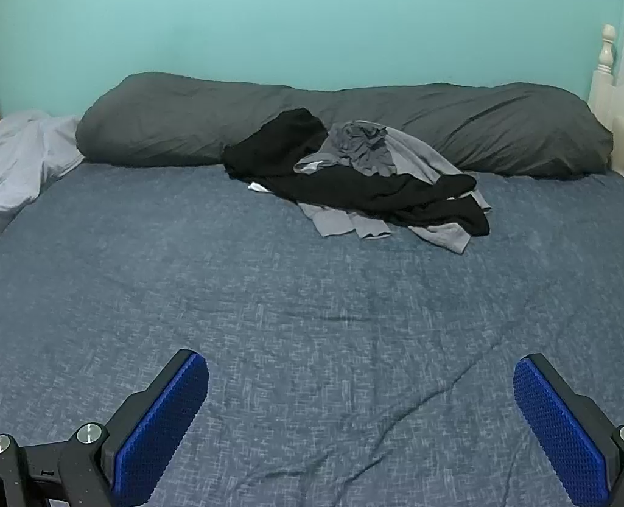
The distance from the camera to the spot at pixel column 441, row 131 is 104.3cm.
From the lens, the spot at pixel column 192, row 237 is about 77.8cm away.
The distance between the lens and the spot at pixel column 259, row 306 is 61.8cm.
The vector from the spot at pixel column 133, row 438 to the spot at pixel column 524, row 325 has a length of 65.1cm.
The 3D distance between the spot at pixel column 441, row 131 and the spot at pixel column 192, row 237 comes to 77.4cm.
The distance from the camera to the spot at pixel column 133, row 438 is 7.0cm.
